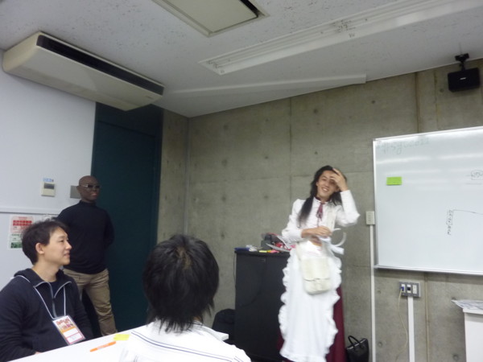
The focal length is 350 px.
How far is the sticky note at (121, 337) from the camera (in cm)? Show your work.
Endpoints: (113, 337), (129, 336)
Real size ≈ 8.3 cm
Size in the image = √((129 - 113)² + (337 - 336)²) = 16 px
Distance = focal length × real size / size in the image = 350 × 8.3 / 16 = 181.6 cm
